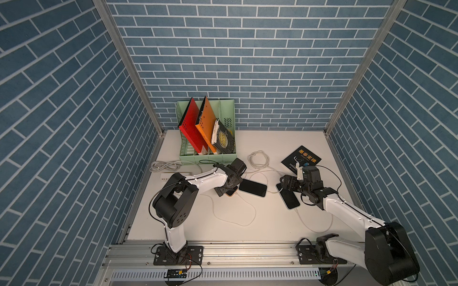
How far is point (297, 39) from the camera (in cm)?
81.8
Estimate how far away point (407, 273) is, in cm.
41.2
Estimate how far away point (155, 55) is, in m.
0.874
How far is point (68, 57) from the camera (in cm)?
58.2
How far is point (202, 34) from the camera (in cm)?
80.0
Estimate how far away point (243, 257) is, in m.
0.753
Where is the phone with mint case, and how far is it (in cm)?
(256, 188), 95.1 cm
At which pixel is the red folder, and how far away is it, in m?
(187, 124), 0.864 m
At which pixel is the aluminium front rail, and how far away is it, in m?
(150, 257), 0.749 m
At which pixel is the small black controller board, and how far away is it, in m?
(181, 273), 0.732 m
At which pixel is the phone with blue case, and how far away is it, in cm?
(289, 198), 91.6 cm
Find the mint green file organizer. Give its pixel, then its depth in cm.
(224, 110), 106.8 cm
